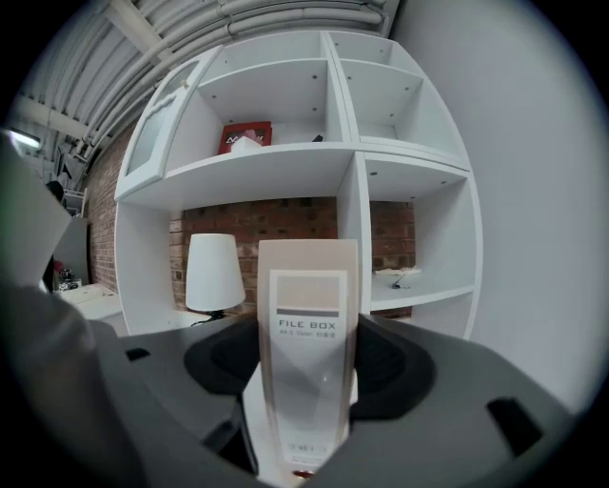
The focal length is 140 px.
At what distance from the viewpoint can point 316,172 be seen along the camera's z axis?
0.976 ft

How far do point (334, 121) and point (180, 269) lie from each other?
2.720 feet

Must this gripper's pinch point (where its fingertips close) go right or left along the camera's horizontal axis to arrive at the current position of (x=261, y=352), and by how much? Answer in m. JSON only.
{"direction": "left", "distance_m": 0.022}

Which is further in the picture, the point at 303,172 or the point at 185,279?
the point at 185,279

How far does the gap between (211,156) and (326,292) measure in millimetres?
540

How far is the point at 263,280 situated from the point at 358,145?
0.827 ft

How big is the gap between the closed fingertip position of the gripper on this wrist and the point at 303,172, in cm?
28.0

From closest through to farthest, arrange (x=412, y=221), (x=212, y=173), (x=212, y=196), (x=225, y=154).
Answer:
(x=225, y=154)
(x=212, y=173)
(x=212, y=196)
(x=412, y=221)

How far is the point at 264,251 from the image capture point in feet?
0.278

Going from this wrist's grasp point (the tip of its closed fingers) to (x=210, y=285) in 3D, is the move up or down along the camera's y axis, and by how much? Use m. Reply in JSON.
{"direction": "down", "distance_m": 0.041}

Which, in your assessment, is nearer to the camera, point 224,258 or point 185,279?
point 224,258

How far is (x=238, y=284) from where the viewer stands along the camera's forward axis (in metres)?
0.331

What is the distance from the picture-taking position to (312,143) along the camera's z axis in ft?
0.699

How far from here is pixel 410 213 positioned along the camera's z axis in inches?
19.81

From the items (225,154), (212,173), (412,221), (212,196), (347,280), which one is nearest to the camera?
(347,280)

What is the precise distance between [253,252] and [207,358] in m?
0.519

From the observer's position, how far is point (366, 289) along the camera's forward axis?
204 mm

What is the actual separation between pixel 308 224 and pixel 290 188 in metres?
0.170

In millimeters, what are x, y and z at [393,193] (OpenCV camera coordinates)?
(239, -139, 356)

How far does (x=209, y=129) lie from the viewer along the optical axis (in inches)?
13.56

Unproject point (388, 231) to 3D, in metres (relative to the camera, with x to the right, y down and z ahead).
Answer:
(0.308, -0.045, 0.505)

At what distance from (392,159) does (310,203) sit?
34.1 centimetres

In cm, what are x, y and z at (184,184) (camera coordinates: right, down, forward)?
(-30.6, -14.5, 27.8)

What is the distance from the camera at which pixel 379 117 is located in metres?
0.411

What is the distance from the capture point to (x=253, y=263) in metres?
0.530

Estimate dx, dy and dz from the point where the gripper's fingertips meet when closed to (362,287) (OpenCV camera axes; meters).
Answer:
(0.089, 0.014, 0.098)

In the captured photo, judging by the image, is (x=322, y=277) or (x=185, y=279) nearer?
(x=322, y=277)
